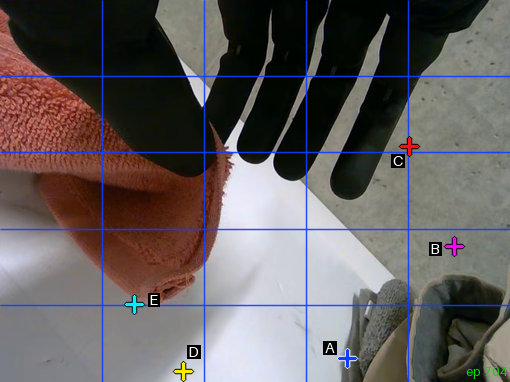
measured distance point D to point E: 44 mm
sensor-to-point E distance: 174 mm
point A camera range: 283 mm
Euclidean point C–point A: 419 mm
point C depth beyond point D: 402 mm
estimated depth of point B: 575 mm
